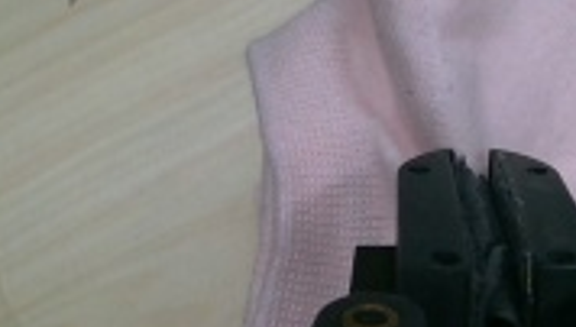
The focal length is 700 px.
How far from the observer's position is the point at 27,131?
0.30m

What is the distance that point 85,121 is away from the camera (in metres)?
0.30

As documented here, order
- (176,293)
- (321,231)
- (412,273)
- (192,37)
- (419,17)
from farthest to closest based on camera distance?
1. (192,37)
2. (176,293)
3. (321,231)
4. (419,17)
5. (412,273)

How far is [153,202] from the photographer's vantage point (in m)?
0.28

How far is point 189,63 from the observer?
0.29 metres

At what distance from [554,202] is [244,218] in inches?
7.50

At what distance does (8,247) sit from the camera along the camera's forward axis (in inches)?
11.52

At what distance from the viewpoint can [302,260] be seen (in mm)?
140

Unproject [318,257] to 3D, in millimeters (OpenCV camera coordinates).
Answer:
(7, 18, 139)

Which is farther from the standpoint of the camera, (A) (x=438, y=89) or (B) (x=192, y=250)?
(B) (x=192, y=250)

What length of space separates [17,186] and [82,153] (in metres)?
0.03

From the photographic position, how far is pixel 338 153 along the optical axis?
5.38 inches

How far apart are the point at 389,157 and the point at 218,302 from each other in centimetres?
15.1

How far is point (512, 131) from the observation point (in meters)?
0.13

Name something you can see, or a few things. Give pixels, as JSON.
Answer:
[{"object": "pink sock", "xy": [487, 30]}]

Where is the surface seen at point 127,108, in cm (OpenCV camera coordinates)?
(-6.1, -2.2, 29.4)

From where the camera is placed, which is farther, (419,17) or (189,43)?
(189,43)

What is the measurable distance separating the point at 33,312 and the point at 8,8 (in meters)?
0.13
